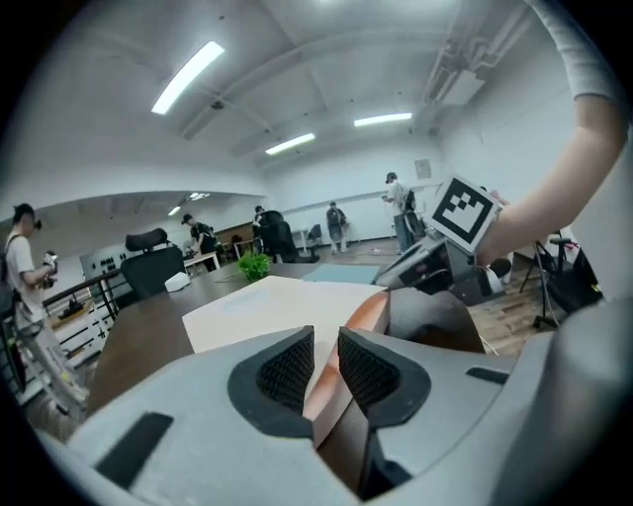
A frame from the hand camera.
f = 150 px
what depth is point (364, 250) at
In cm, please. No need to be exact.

Approximately 381 centimetres.

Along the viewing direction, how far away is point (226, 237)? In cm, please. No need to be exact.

It's 574 centimetres away.

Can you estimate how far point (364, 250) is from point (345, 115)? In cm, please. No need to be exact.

Roughly 336 centimetres.

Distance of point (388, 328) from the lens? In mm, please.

It's about 226 millimetres away.

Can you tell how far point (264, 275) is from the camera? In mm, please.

Looks like 600 millimetres.

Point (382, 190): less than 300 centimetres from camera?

No

